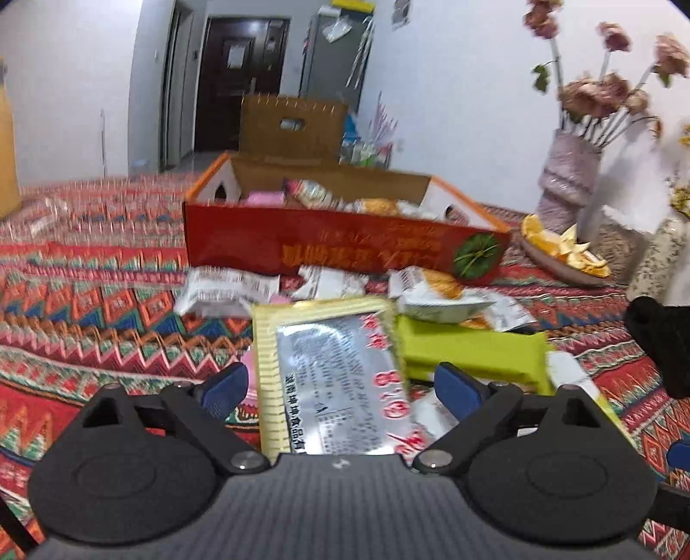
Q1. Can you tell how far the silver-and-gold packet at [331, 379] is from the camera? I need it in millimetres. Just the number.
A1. 159

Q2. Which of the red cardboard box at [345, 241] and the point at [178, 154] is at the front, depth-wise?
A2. red cardboard box at [345, 241]

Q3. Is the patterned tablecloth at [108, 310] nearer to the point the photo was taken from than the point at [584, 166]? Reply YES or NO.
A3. YES.

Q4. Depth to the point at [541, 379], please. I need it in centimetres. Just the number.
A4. 18.7

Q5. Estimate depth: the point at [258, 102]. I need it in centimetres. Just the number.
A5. 100.1

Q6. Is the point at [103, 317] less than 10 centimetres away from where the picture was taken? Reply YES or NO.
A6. NO.

